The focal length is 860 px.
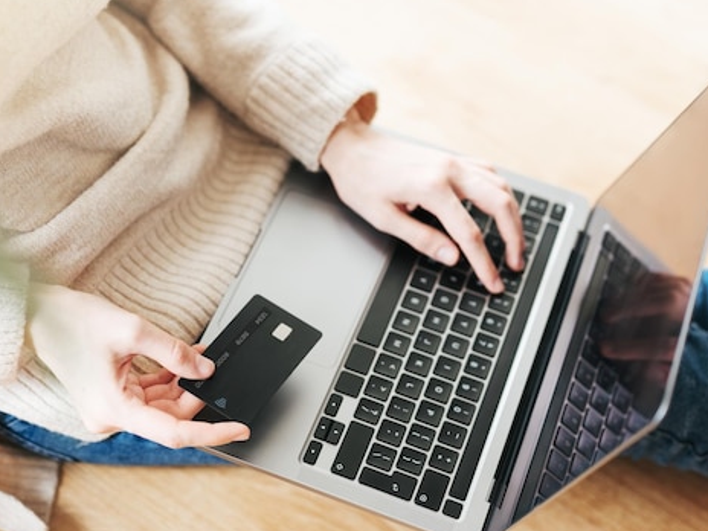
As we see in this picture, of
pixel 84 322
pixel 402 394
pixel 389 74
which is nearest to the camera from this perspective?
pixel 84 322

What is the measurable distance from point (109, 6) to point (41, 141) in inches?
6.9

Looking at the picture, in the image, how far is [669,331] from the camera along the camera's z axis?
1.64 ft

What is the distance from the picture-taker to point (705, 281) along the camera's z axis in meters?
0.76

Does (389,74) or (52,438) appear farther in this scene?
(389,74)

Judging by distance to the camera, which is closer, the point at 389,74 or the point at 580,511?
the point at 580,511

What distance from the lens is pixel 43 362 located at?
1.91 ft

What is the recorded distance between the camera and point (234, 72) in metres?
0.69

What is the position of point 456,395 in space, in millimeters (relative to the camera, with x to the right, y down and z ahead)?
(75, 95, 629)

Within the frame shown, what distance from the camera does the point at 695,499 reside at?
2.36ft

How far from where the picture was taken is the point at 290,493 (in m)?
0.70

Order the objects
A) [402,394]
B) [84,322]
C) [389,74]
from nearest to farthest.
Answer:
[84,322] → [402,394] → [389,74]

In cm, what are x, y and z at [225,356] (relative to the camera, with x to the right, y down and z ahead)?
(-9, 6, 59)

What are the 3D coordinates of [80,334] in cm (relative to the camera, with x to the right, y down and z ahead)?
(-16, 4, 51)

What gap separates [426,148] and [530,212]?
10cm

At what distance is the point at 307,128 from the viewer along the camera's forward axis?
0.68 meters

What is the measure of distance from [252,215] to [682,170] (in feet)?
1.04

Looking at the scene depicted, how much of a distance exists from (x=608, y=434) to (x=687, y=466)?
9.1 inches

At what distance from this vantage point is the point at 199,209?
68 centimetres

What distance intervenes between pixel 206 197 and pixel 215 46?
0.12m

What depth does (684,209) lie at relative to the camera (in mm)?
562

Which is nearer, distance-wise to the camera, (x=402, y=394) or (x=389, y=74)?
(x=402, y=394)

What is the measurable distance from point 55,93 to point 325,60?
22cm
